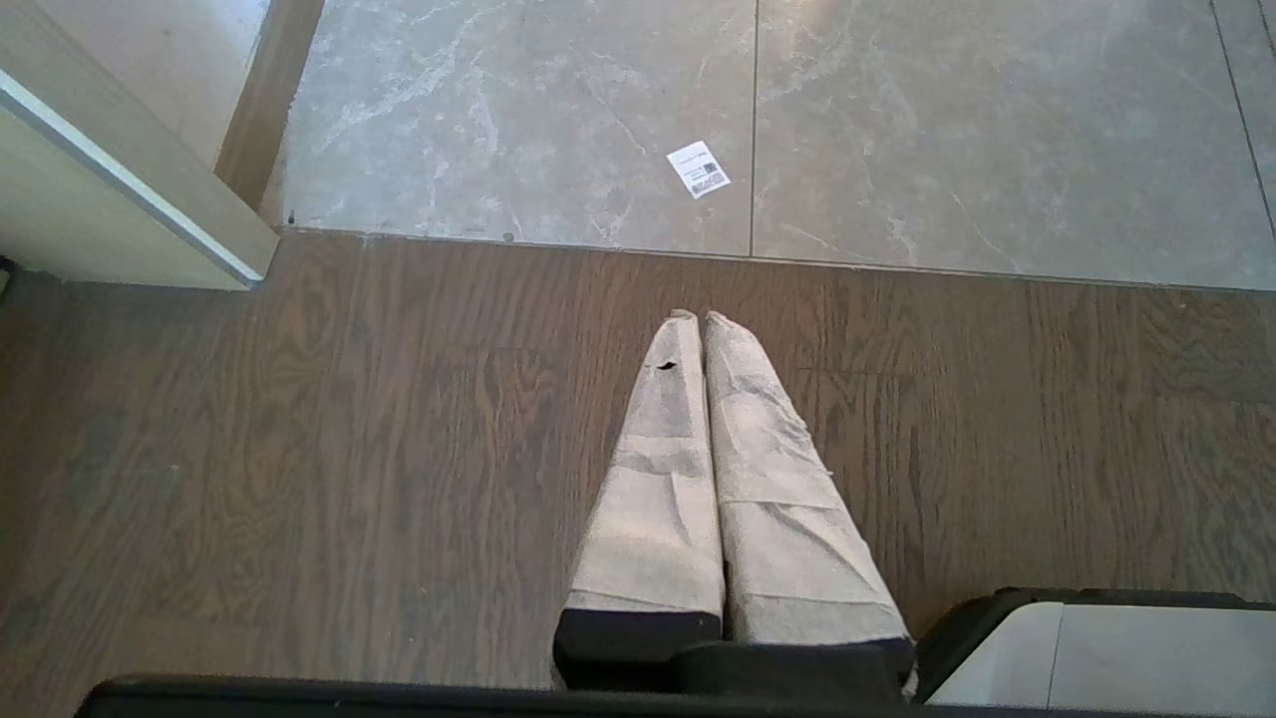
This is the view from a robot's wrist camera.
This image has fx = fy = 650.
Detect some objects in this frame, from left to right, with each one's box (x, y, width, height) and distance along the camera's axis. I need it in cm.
light wooden door: [0, 0, 277, 289]; 56.4 cm
white paper label: [667, 141, 64, 58]; 80.6 cm

